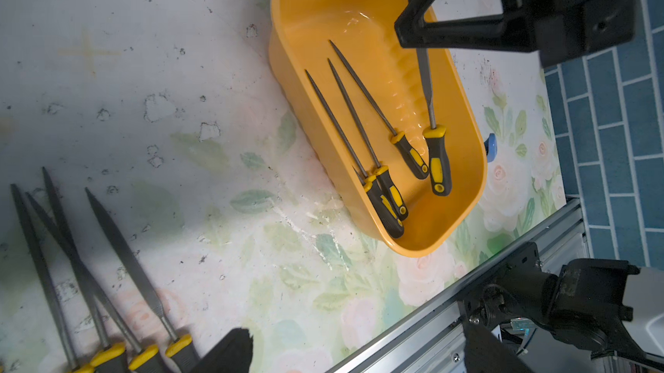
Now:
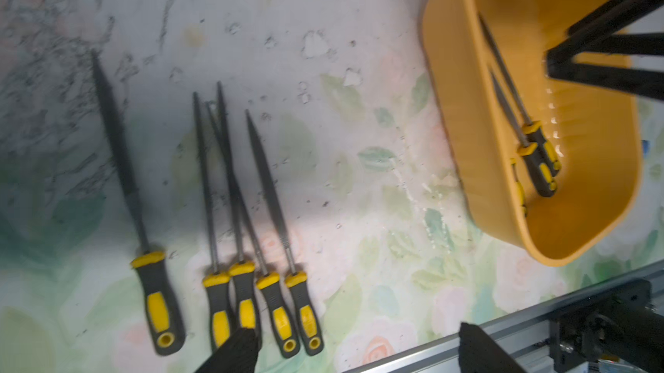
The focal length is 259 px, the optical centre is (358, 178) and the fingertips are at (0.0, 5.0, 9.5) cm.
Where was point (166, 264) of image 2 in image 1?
out of view
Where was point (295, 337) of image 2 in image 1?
out of view
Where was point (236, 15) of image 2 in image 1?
[54, 94]
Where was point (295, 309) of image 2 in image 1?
out of view
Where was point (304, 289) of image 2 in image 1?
[191, 352]
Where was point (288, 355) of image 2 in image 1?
out of view
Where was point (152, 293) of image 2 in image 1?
out of view
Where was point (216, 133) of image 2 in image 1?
[46, 221]
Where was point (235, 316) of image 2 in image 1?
out of view
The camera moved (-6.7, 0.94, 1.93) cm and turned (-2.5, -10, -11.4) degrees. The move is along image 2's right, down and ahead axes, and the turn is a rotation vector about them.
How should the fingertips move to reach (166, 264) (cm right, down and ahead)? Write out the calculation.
Match in image 1: out of view, so can't triangulate
Depth ≈ 16.8 cm
Right of the camera ≈ -12.4 cm
Down from the camera ≈ 5.2 cm
From the fingertips = (right, down, depth) - fingertips = (-12.4, 5.2, 16.8) - (0.0, 5.0, 9.5) = (-12.4, 0.2, 7.3) cm
Between the fingers? no
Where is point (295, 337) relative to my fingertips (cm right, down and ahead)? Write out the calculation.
Match in image 1: out of view, so can't triangulate
Depth ≈ 18.8 cm
Right of the camera ≈ -4.5 cm
Down from the camera ≈ 10.8 cm
From the fingertips = (right, down, depth) - fingertips = (-4.5, 10.8, 18.8) - (0.0, 5.0, 9.5) = (-4.5, 5.8, 9.3) cm
Between the fingers? no
